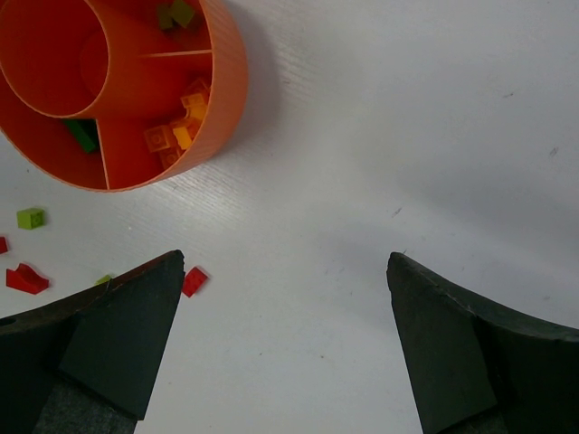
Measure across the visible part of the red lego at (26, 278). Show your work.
True size ~ 2.3 cm
Edge pixels: (23, 291), (30, 268)
Size in pixels = sqrt((30 - 23)**2 + (291 - 268)**2) = 24 px
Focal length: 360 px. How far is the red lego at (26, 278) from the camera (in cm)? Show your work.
Distance from the camera = focal length * true size / size in pixels = 360 * 2.3 / 24 = 34.5 cm
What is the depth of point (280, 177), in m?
0.29
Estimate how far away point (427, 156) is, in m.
0.27
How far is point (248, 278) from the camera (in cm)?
32.0
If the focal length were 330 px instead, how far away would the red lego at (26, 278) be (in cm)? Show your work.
Distance from the camera = focal length * true size / size in pixels = 330 * 2.3 / 24 = 31.6 cm
